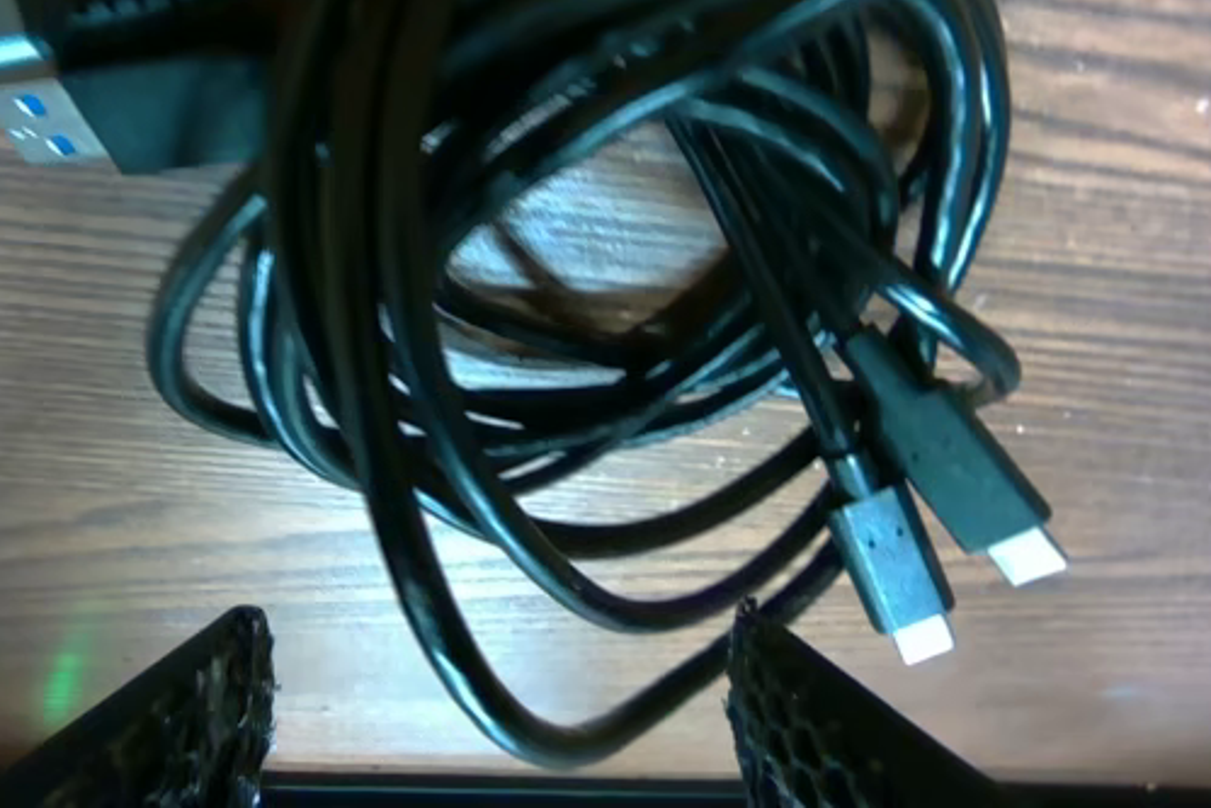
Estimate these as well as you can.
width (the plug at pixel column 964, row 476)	0.012 meters
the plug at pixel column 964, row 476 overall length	0.041 meters
